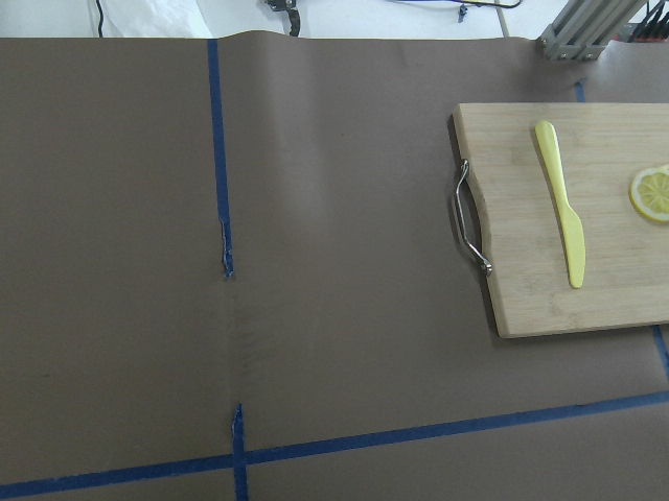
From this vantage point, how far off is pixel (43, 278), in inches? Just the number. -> 15.7
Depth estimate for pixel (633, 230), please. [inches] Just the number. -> 19.0
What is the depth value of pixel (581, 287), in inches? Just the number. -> 17.9
